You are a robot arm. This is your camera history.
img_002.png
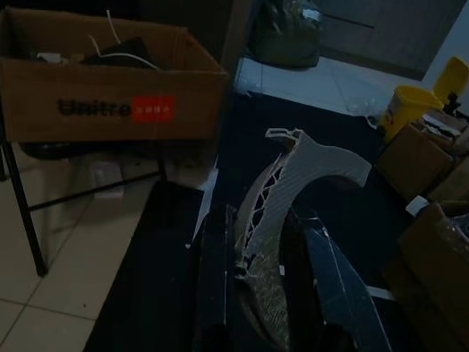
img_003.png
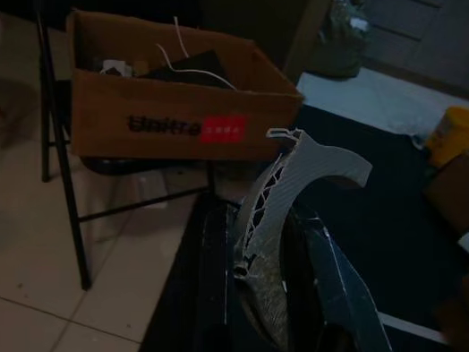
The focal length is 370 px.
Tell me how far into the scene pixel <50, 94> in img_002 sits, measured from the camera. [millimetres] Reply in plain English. It's roughly 703 millimetres from the lens.
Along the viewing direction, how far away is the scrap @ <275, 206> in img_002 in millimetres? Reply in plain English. The camera is 88 millimetres from the scrap @ <275, 206> in img_002.
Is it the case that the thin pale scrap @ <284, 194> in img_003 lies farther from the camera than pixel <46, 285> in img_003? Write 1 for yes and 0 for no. 0
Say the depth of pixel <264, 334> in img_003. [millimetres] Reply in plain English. Approximately 84 millimetres.
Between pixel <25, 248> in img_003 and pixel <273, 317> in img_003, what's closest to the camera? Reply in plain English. Pixel <273, 317> in img_003.
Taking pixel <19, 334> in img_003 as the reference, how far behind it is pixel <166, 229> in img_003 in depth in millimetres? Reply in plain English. Something like 309 millimetres.
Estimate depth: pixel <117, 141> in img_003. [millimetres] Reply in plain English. Estimated at 699 millimetres.
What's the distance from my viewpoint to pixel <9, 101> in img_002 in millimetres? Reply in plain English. 687 millimetres or so.
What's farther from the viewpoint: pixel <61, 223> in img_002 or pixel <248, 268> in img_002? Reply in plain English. Pixel <61, 223> in img_002 is further.
